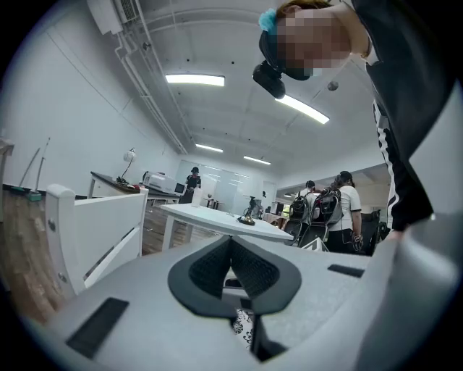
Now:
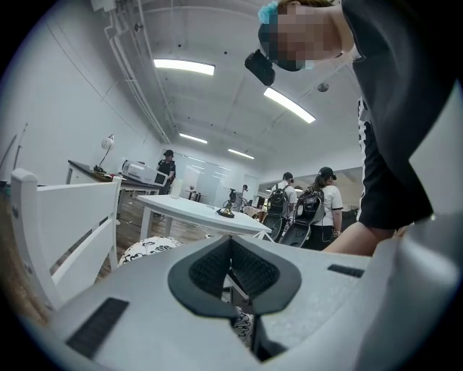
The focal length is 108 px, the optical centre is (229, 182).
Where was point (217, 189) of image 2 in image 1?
[235, 196]
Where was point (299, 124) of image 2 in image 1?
[314, 125]
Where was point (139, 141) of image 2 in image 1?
[157, 153]
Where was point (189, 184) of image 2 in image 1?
[207, 192]
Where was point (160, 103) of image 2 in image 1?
[176, 117]
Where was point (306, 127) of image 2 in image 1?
[320, 129]
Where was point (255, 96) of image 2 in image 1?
[266, 102]
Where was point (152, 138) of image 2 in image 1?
[170, 149]
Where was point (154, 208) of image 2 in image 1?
[177, 216]
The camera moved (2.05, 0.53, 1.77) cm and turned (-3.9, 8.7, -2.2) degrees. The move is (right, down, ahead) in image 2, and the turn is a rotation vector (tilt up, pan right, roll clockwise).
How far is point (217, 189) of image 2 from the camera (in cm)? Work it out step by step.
Same point in image 1: (235, 196)
Lens distortion: small
With the camera's turn undone = (235, 196) rotated by (3.9, -8.7, 2.2) degrees = (218, 189)
Shift in x = 218 - 217 = 1 px, too small to triangulate
Depth by eye ≈ 523.6 cm
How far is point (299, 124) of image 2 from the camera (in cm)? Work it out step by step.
Same point in image 1: (314, 125)
Lens distortion: too large to triangulate
Depth by eye ≈ 300.6 cm
